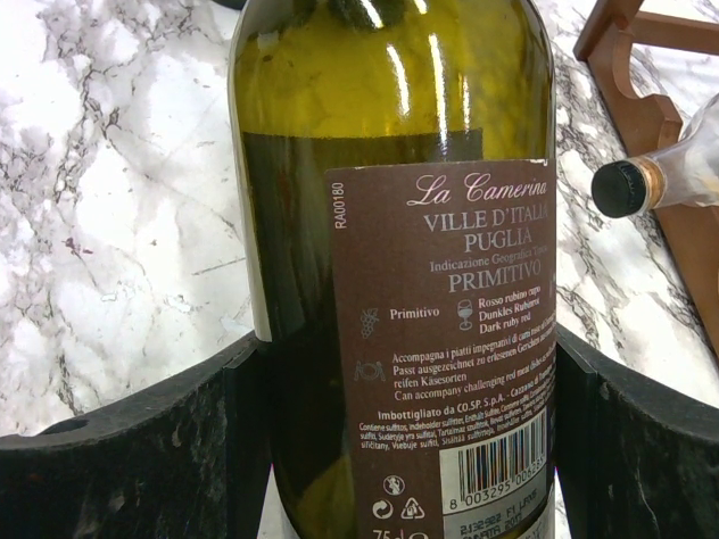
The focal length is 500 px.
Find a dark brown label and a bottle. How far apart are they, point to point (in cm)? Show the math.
Dark brown label: at (443, 226), depth ~ 8.5 cm
Bottle: at (393, 90), depth ~ 8.4 cm
Offset in the image plane ~ 2.5 cm
Depth offset = 8.5 - 8.4 = 0.1 cm
Straight-line distance = sqrt(offset in the image plane**2 + depth offset**2) = sqrt(2.5**2 + 0.1**2) = 2.5 cm
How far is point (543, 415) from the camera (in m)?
0.102
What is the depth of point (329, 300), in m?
0.089
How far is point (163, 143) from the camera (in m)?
0.272
